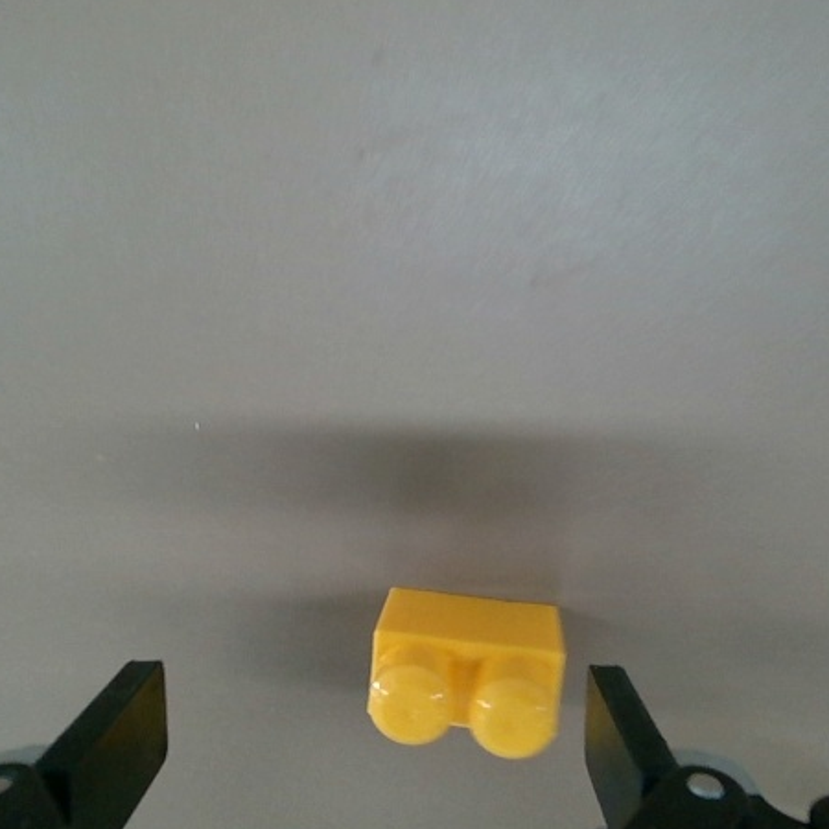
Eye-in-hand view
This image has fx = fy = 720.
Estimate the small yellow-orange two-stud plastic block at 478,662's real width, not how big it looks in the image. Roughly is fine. 6cm.
